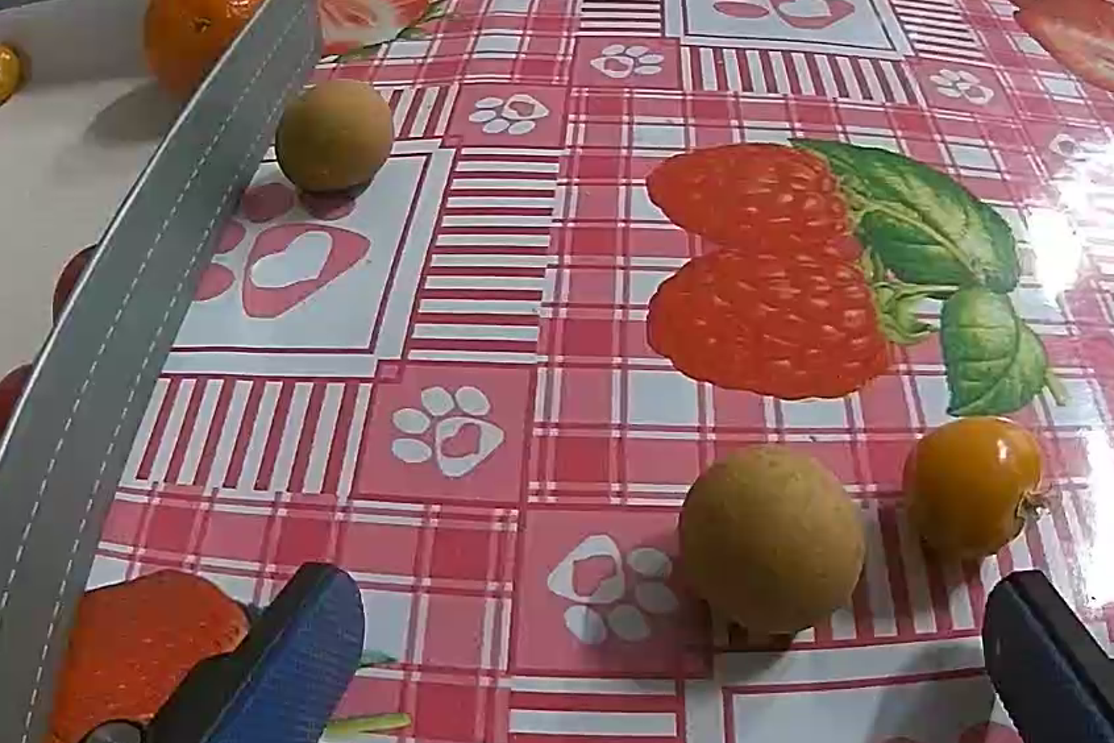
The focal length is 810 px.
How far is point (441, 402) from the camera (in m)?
0.14
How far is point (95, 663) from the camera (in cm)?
10.3
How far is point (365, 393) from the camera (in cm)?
14.3
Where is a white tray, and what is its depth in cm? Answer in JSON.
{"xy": [178, 266], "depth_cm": 14.5}
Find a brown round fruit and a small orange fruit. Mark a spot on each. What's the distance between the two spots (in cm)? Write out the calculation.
Brown round fruit: pixel (770, 544), depth ≈ 10.6 cm
Small orange fruit: pixel (973, 488), depth ≈ 11.6 cm
Difference across the image ≈ 3.3 cm
Depth difference = 11.6 - 10.6 = 1.0 cm
Distance = √(difference across the image² + depth difference²) = √(3.3² + 1.0²) = 3.4 cm
